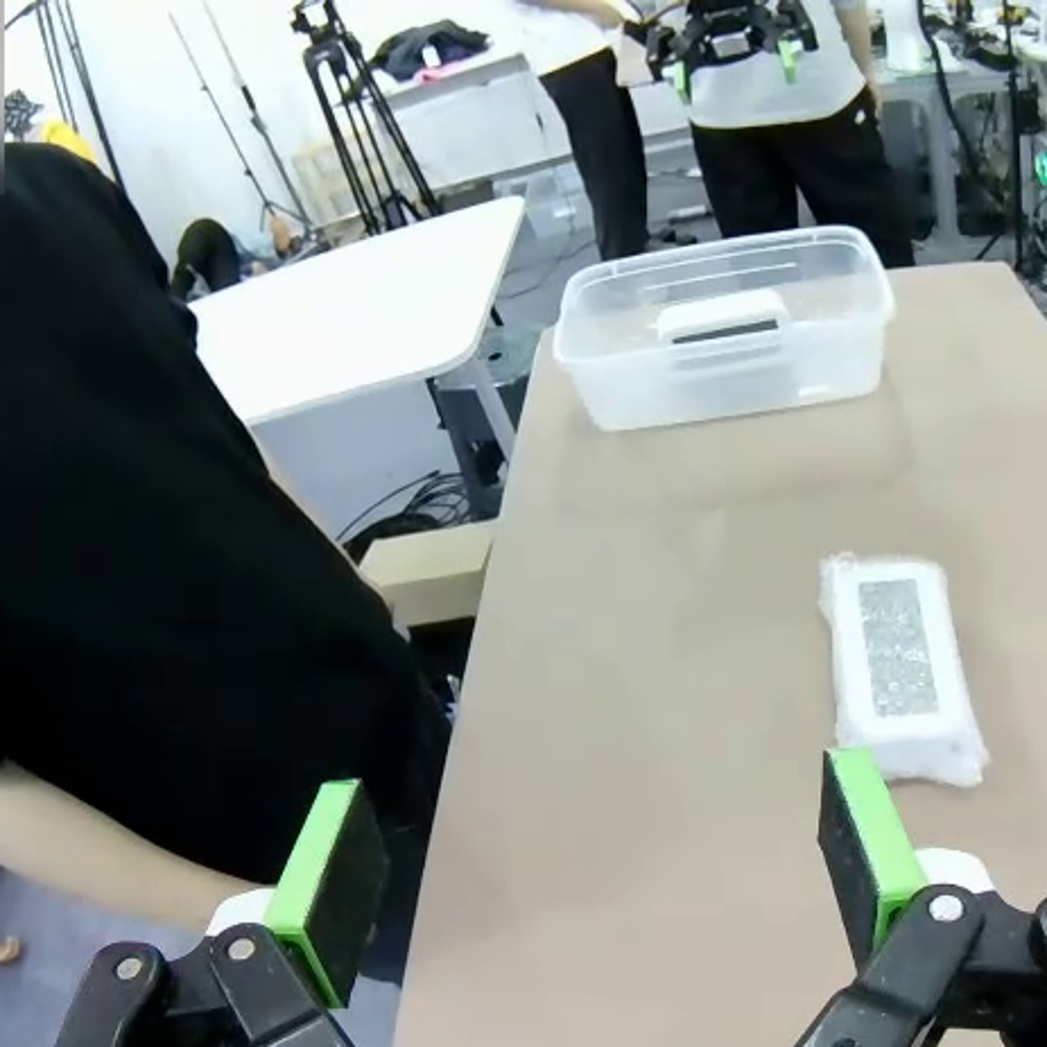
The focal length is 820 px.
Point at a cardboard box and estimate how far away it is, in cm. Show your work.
Location: (428, 575)
Edges: (424, 532), (439, 621)
Apparent span = sqrt((439 - 424)^2 + (621 - 532)^2) = 90 px
Real span: about 21.2 cm
Depth = focal length * real span / apparent span = 820 * 21.2 / 90 = 193.2 cm
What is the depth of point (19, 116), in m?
2.745
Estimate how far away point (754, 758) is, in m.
0.539
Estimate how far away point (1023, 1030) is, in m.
0.086
